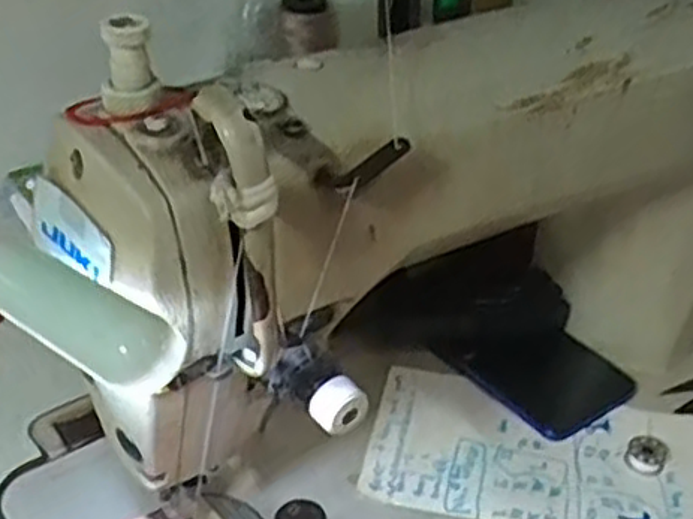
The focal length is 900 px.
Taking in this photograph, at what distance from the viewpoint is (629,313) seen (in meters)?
0.522

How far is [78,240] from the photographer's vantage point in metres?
0.297

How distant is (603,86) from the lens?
1.215 feet

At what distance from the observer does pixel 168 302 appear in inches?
11.20

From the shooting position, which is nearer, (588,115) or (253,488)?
(588,115)

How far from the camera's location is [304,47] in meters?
0.682

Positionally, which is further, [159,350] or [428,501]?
[428,501]

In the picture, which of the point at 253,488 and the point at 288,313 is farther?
the point at 253,488

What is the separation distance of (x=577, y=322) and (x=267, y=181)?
328 millimetres

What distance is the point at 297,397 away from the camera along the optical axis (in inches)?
13.24

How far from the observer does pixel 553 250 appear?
0.528 m

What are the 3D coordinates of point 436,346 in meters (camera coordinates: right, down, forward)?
(0.054, 0.052, 0.535)

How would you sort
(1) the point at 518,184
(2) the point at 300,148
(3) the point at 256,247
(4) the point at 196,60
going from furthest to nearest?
1. (4) the point at 196,60
2. (1) the point at 518,184
3. (2) the point at 300,148
4. (3) the point at 256,247

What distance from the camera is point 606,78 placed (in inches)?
14.61

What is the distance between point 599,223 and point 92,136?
0.976 ft

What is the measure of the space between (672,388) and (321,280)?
306 mm

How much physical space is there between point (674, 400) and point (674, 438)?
1.52 inches

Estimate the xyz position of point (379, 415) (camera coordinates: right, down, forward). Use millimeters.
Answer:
(18, 86, 492)

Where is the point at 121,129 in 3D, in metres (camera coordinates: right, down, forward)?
(-0.070, -0.041, 0.289)

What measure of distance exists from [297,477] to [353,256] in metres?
0.177

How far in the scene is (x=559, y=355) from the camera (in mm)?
561

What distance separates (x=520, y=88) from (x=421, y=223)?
0.221 feet

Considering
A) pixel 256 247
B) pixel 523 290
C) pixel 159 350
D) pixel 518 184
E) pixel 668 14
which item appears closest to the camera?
pixel 159 350
